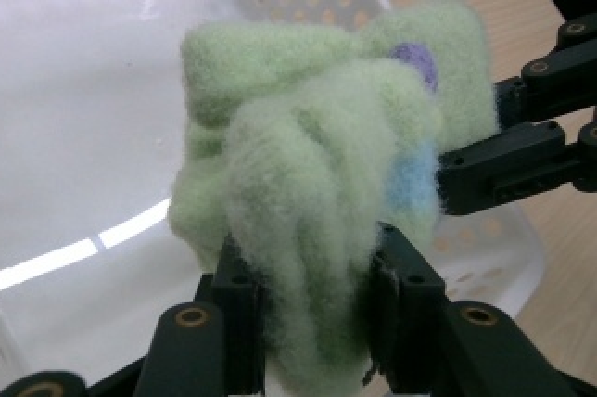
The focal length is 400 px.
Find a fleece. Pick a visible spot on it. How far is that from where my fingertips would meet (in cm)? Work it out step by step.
Where the fingertips would meet: at (312, 249), depth: about 11.4 cm
Fleece: at (306, 199), depth: about 7.2 cm
Ahead = object depth - fingertip depth = 7.2 - 11.4 = -4.2 cm
Right of the fingertips: about -0.4 cm
Down from the fingertips: about -1.2 cm
Distance = sqrt(ahead^2 + right^2 + down^2) = sqrt((-4.2)^2 + (-0.4)^2 + (-1.2)^2) = 4.4 cm
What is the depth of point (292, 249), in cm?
7.6
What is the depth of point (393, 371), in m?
0.072
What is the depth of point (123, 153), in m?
0.201
